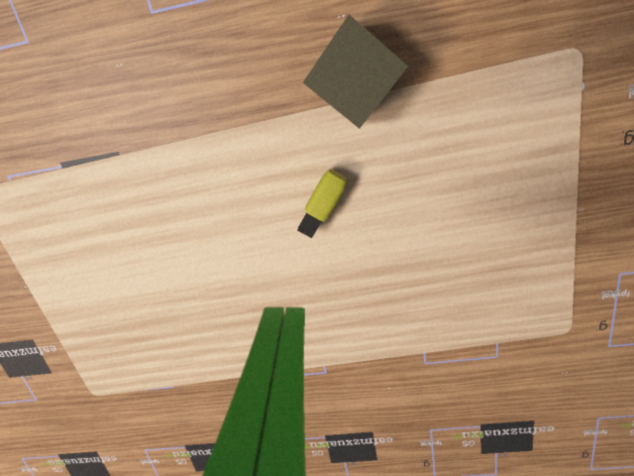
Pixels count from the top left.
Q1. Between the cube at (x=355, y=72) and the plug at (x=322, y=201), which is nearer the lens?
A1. cube

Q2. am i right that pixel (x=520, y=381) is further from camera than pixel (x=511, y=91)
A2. yes

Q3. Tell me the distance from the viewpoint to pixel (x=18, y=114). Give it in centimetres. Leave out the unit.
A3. 25.9

